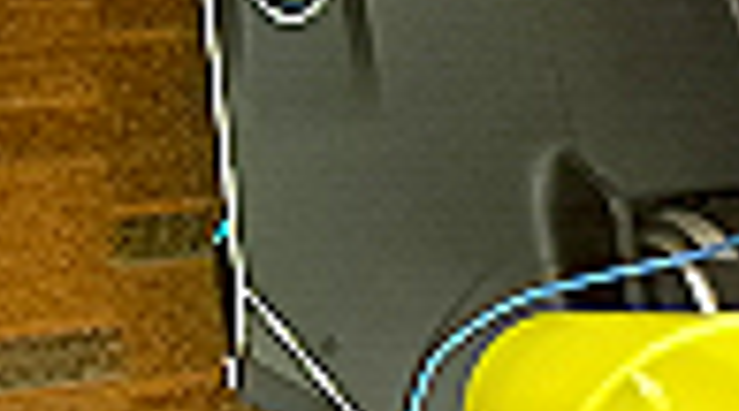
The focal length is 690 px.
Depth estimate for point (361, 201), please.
Approx. 43.5 cm.
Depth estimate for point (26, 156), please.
Approx. 69.1 cm.
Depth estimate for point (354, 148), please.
Approx. 44.1 cm.
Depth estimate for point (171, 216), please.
Approx. 70.7 cm.
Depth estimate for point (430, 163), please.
Approx. 44.5 cm.
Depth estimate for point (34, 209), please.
Approx. 68.9 cm.
